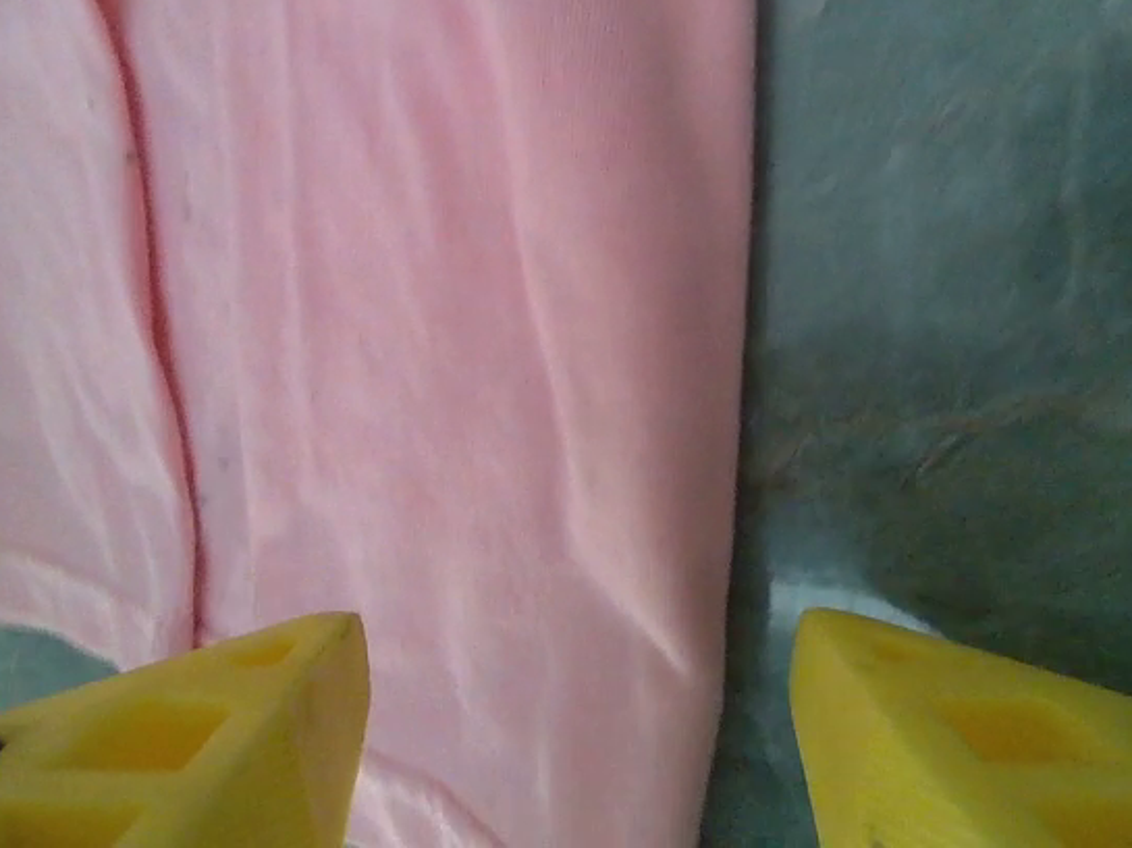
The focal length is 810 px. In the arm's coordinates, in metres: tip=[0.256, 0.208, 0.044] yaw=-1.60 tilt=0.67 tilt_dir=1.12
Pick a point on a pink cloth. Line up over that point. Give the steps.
Pink cloth: at (339, 156)
Where the gripper would land: (672, 574)
Offset right in the image ≈ -0.067 m
Offset up in the image ≈ 0.057 m
Image right, in the arm's axes = (cos(yaw), sin(yaw)) = (cos(-1.60), sin(-1.60)) = (-0.029, -1.000)
Image up, in the arm's axes = (-sin(yaw), cos(yaw)) = (1.000, -0.029)
Move = offset right × image right + offset up × image up = -0.067 × (-0.029, -1.000) + 0.057 × (1.000, -0.029) = (0.059, 0.065) m
Goal = tip + move = (0.256, 0.208) + (0.059, 0.065) = (0.315, 0.273) m
Distance to move = √(0.059² + 0.065²) = 0.088 m
Lined up already (within 0.02 m)? 0.088 ≥ 0.02, so no
